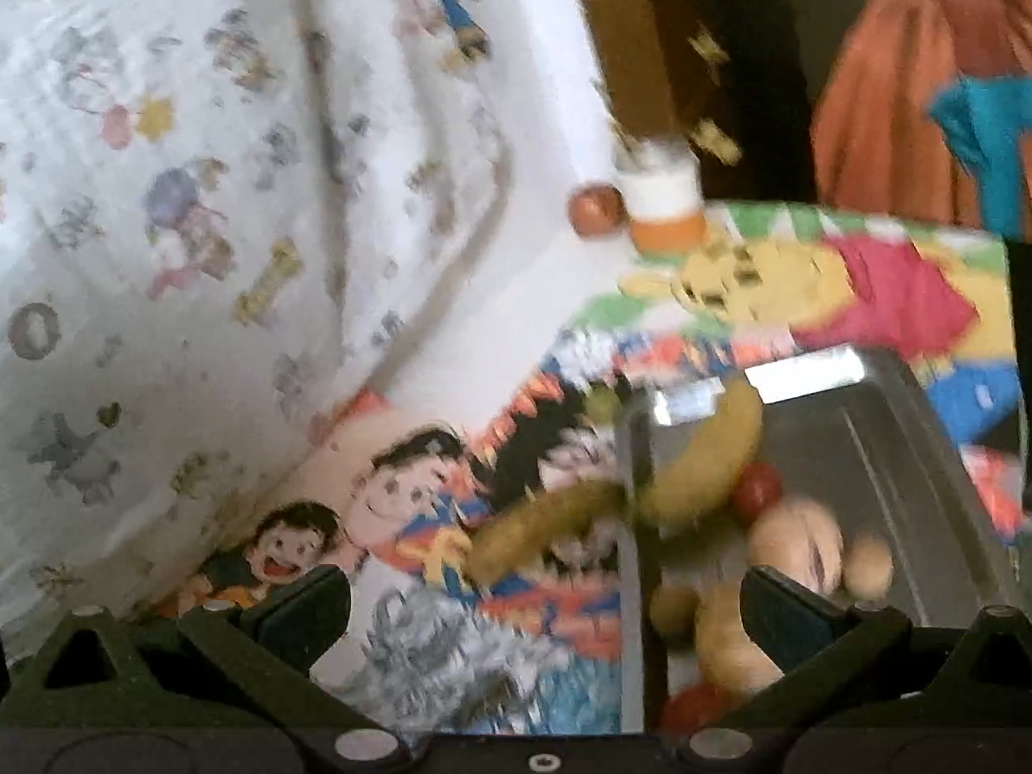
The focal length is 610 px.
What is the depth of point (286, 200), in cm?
38.3
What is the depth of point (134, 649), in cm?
6.2
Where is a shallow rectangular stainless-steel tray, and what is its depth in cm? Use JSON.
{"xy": [854, 434], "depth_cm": 34.3}
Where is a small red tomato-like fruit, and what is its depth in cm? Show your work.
Pixel: (760, 489)
Endpoints: (733, 506), (777, 471)
Span in pixels = √((777 − 733)² + (506 − 471)²) = 56 px
Physical span ≈ 3.1 cm
Distance = focal length × physical span ÷ span in pixels = 610 × 3.1 ÷ 56 = 33.8 cm
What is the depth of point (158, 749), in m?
0.045
